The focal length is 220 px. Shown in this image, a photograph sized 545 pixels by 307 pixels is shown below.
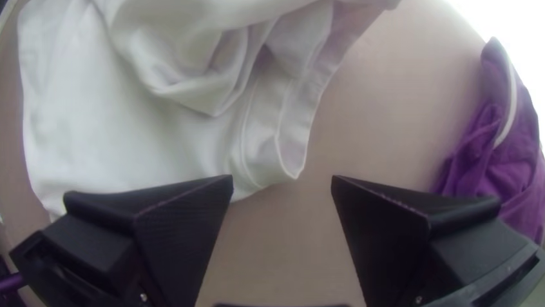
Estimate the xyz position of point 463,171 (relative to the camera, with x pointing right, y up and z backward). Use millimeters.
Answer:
(148, -20, -125)

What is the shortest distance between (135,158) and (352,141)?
16.3 centimetres

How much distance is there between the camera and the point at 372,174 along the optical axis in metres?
0.153

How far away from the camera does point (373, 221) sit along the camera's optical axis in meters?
0.068

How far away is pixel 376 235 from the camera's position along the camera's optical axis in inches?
2.62

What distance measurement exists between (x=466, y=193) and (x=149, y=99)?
24.7cm

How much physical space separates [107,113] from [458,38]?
35.8cm

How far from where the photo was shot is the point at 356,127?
0.153 meters

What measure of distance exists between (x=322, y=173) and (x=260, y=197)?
0.151 feet

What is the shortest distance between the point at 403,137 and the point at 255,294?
0.569 ft

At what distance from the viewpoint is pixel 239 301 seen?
155mm

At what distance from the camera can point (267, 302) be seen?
6.10 inches

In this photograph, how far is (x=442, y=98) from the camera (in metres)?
0.153

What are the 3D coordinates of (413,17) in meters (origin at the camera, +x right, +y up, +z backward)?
(0.137, 0.128, -0.152)

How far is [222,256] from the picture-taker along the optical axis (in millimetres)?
154

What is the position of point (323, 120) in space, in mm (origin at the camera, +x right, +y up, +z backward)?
(36, 23, -153)

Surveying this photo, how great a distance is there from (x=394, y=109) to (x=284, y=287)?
16.7 cm

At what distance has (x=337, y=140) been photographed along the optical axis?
153 millimetres
